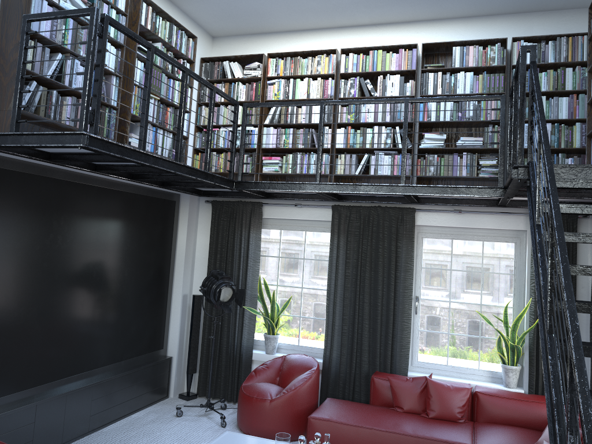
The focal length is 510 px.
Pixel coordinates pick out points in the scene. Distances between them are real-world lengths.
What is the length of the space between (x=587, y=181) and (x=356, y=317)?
9.96ft

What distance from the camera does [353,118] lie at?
570 cm

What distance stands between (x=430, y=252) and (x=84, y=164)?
3.67 m

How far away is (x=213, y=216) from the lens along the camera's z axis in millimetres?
6341

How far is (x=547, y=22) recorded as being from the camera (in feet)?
17.7

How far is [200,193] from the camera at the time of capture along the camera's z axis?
642 cm

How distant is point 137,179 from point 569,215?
4.29 m

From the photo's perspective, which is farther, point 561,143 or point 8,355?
point 561,143

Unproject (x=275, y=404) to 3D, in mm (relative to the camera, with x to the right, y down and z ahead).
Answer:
(-198, 1954, 4932)

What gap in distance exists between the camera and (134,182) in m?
5.30

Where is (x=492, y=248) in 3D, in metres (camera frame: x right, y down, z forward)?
(2.10, 0.50, 5.48)

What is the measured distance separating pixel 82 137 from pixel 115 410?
10.5 feet

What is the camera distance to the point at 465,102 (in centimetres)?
533

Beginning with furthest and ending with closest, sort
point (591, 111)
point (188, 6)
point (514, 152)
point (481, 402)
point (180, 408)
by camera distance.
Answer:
point (188, 6), point (180, 408), point (481, 402), point (591, 111), point (514, 152)

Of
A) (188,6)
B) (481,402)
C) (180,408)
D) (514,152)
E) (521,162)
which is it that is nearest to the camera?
(521,162)

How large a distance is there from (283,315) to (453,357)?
6.47ft

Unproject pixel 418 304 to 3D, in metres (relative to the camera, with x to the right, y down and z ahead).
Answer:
(1.35, 1.13, 5.65)

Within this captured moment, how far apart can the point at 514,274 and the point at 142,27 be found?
4.49 meters

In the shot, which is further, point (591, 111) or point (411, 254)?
point (411, 254)

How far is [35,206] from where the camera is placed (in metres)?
4.22

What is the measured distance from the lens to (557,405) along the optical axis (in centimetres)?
204

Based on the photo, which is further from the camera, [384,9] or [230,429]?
[384,9]

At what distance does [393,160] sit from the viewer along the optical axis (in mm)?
5521
